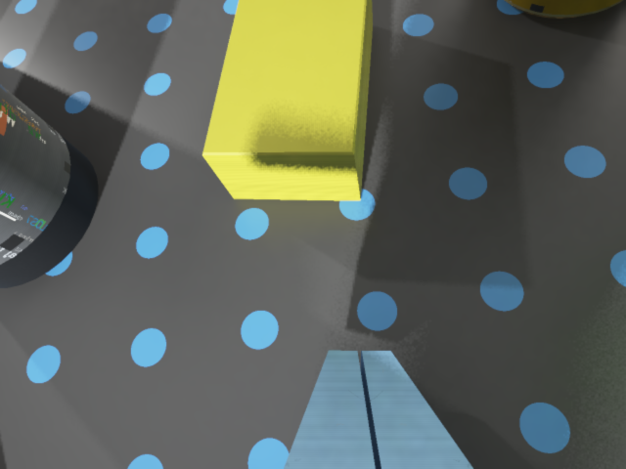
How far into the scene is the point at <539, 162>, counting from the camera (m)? roughly 0.131m
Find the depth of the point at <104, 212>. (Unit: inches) roughly 5.9in
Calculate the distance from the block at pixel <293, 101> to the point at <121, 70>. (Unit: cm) roughly 9.8cm
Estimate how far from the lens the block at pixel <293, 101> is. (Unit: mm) roughly 120mm
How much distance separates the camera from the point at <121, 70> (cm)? roughly 17.7cm
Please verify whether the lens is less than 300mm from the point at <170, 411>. yes
